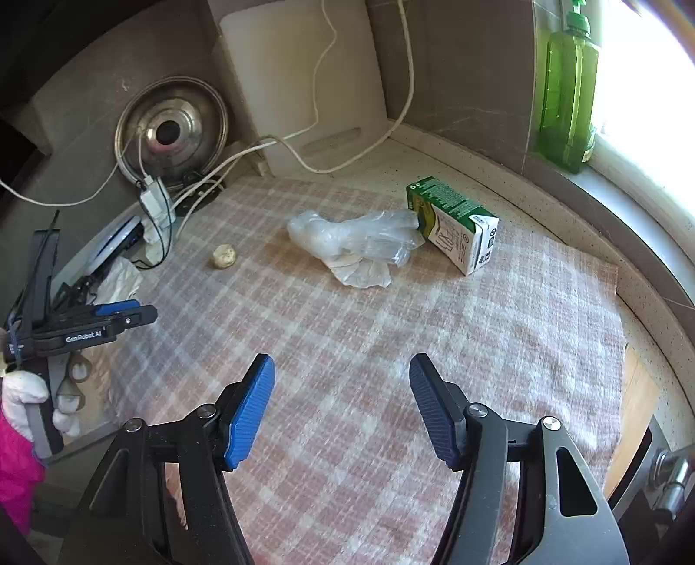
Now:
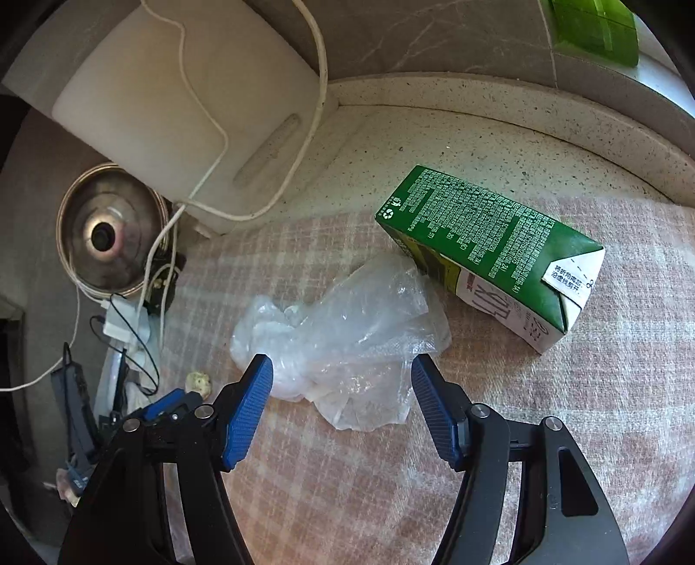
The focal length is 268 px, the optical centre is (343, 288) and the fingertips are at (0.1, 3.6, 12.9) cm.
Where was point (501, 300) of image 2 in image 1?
[450, 241]
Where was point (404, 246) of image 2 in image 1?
[412, 206]
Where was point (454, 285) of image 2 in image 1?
[429, 233]
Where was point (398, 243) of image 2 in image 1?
[409, 204]
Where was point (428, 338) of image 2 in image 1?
[414, 240]
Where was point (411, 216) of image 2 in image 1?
[423, 190]
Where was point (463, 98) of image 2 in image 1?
[466, 164]
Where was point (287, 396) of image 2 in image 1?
[320, 256]
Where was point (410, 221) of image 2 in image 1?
[422, 191]
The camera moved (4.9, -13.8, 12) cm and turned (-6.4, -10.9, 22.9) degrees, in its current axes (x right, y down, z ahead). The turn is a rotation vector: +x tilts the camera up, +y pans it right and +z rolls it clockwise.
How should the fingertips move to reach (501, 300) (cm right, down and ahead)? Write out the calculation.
Same point in image 1: (450, 241)
Lens distortion: too large to triangulate
Depth by eye: about 11.1 cm
Right of the camera: about 7.5 cm
Down from the camera: about 0.6 cm
Offset = (right, down, depth) - fingertips = (7.5, 0.6, 11.1) - (0.1, 3.6, 12.9) = (7.4, -3.0, -1.8) cm
Would the fingertips close on that exact spot? no
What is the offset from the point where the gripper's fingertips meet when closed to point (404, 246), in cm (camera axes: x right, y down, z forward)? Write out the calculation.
Same point in image 1: (412, 206)
Lens distortion: too large to triangulate
Depth by eye: about 14.7 cm
Right of the camera = (x - centre x) * depth / focal length = (404 - 343) * 14.7 / 268 = 3.3 cm
Down from the camera = (y - centre y) * depth / focal length = (246 - 288) * 14.7 / 268 = -2.3 cm
Offset = (right, down, depth) - fingertips = (3.3, -2.3, 14.7) - (0.1, 3.6, 12.9) = (3.2, -5.9, 1.8) cm
Would the fingertips close on that exact spot? no
